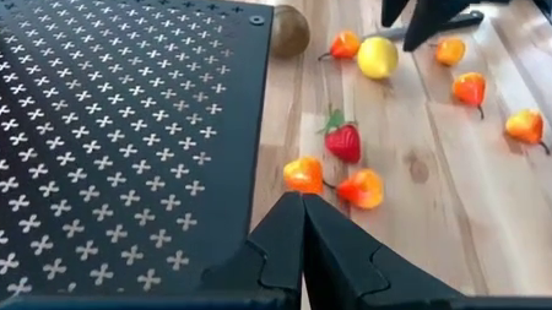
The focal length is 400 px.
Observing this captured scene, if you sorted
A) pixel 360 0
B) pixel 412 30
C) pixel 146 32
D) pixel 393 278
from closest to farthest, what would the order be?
pixel 393 278, pixel 146 32, pixel 412 30, pixel 360 0

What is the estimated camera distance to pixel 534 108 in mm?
450

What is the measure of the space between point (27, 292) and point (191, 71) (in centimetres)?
12.8

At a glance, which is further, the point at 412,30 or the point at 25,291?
the point at 412,30

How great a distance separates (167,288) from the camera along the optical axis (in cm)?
13.2

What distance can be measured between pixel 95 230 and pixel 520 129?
1.330 feet

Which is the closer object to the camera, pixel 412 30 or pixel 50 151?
pixel 50 151

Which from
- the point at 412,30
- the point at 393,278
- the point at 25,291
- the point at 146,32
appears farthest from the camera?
the point at 412,30

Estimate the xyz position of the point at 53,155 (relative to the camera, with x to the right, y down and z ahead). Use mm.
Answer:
(-94, 0, 164)

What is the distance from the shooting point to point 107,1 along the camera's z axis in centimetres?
25.0

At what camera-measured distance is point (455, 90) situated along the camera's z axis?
1.446 feet

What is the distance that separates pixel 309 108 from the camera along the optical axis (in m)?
0.41

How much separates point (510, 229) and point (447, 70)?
0.731 ft

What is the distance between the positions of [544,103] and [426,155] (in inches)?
7.39

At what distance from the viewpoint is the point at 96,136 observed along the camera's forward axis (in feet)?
0.57

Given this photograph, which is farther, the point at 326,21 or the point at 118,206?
the point at 326,21

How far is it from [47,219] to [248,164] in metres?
0.08

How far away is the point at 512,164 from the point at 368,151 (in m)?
0.14

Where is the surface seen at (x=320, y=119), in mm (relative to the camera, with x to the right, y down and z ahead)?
(45, -36, 402)

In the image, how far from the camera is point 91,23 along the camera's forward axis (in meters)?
0.23

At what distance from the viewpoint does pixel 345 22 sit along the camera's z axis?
0.54 meters

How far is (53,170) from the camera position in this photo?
0.16 m

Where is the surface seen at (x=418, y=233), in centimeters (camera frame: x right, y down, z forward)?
(11.5, 6.3, 32.4)
